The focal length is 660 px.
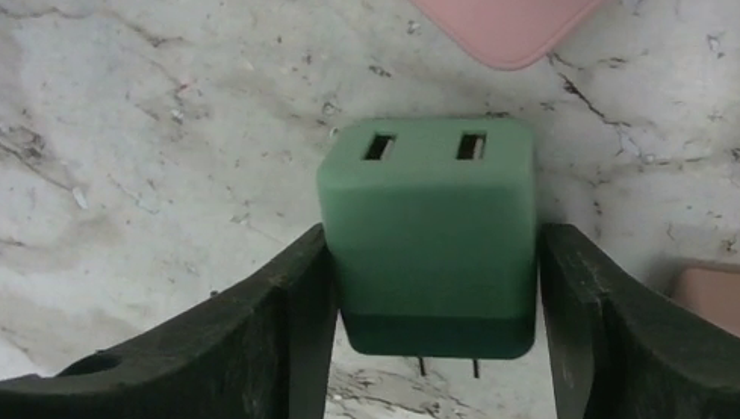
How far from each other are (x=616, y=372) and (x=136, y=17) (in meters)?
0.117

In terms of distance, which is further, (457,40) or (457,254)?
(457,254)

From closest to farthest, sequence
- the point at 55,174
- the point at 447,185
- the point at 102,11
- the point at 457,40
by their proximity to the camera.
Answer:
the point at 457,40 < the point at 447,185 < the point at 102,11 < the point at 55,174

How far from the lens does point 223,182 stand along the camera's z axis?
161mm

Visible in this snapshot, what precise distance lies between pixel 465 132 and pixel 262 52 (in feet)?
0.149

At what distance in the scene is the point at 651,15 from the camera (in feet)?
0.372

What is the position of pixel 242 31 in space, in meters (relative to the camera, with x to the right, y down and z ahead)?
(-0.026, -0.037, 0.137)

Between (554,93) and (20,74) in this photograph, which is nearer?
(554,93)

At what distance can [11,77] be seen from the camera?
15.9 cm

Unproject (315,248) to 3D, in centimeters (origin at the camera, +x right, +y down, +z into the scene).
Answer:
(-1.0, 0.7, 12.9)

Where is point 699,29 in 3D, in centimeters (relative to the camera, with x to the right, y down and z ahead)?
(6.1, -3.3, 11.2)

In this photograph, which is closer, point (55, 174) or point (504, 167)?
point (504, 167)

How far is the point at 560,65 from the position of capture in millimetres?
124

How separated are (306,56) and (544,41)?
5.8 centimetres

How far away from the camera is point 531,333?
5.34 inches

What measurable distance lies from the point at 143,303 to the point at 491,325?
0.343 feet

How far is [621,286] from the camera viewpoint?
0.099 metres

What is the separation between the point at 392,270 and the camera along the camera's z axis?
5.13 inches

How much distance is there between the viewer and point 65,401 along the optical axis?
5.0cm

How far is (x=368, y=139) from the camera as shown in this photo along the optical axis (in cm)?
13.2

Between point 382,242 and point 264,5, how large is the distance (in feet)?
0.173

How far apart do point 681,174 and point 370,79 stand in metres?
0.069

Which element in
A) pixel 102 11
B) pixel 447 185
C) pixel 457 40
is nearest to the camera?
pixel 457 40
